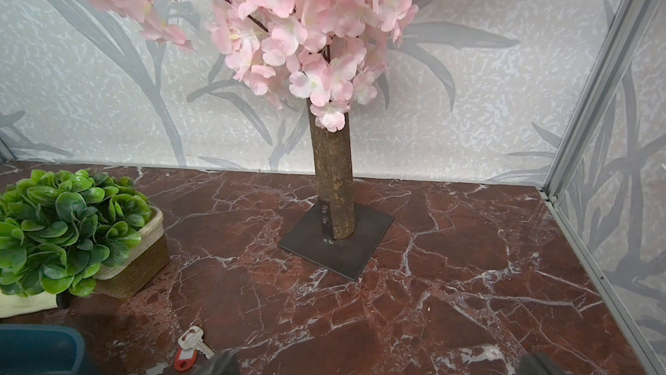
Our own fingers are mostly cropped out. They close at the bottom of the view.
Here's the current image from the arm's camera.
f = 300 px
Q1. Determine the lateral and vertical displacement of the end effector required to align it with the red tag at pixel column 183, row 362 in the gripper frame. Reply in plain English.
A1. The gripper should go 222 mm left and 221 mm down.

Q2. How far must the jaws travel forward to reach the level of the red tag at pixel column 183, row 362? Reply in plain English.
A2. 157 mm ahead.

